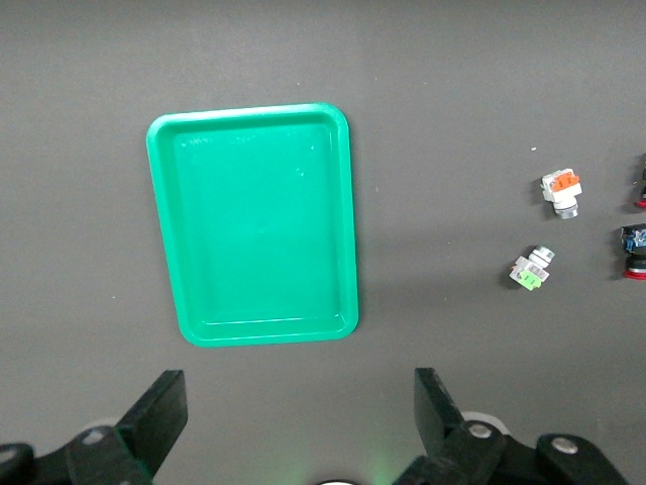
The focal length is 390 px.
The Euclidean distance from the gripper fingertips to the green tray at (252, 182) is 0.420 m.
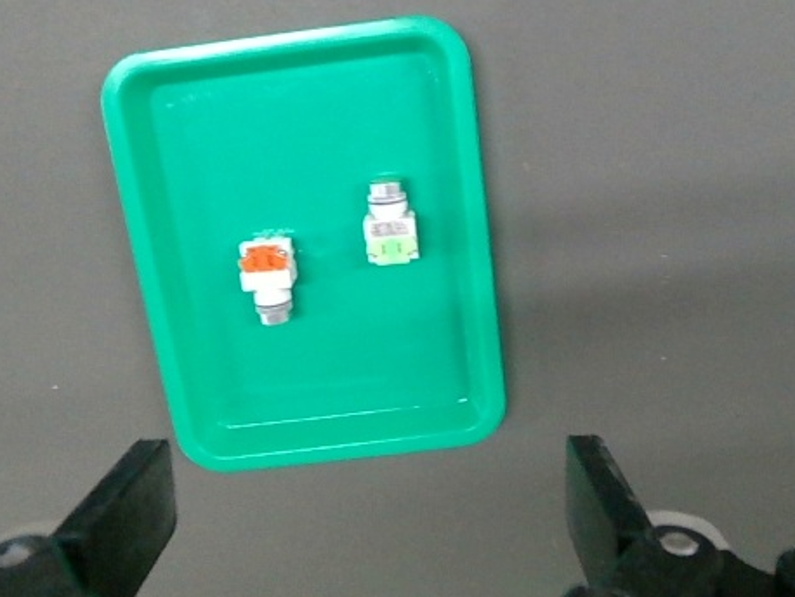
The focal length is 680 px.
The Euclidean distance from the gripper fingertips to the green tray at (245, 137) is 0.386 m.
